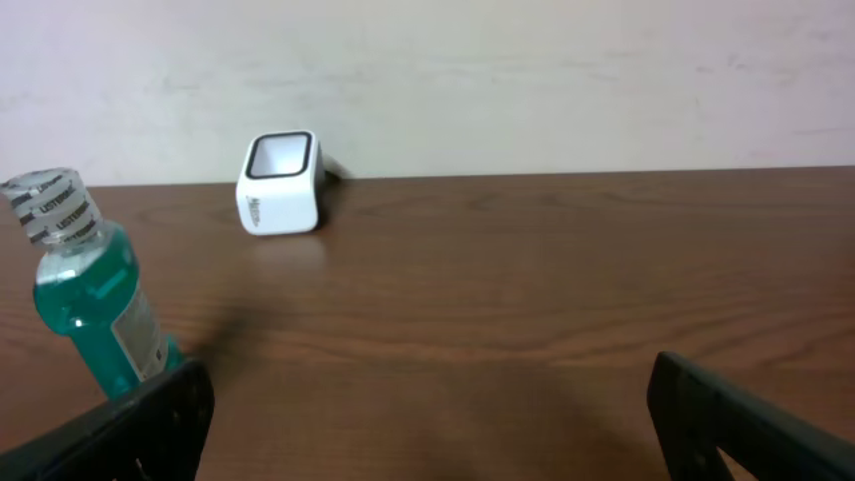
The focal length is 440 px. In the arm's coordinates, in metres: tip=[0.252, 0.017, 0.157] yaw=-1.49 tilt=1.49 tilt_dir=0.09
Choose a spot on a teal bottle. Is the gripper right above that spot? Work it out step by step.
Teal bottle: at (94, 309)
Spot straight below the gripper: below the image
Offset right in the image ≈ -0.202 m
Offset up in the image ≈ 0.134 m
Image right, in the arm's axes = (cos(yaw), sin(yaw)) = (cos(-1.49), sin(-1.49)) = (0.081, -0.997)
Image up, in the arm's axes = (-sin(yaw), cos(yaw)) = (0.997, 0.081)
Move = offset right × image right + offset up × image up = -0.202 × (0.081, -0.997) + 0.134 × (0.997, 0.081) = (0.117, 0.212) m
Target = tip + move = (0.252, 0.017) + (0.117, 0.212) = (0.369, 0.229) m
Distance to move = √(0.117² + 0.212²) = 0.242 m
Lined up (within 0.02 m)? 0.242 ≥ 0.02, so no
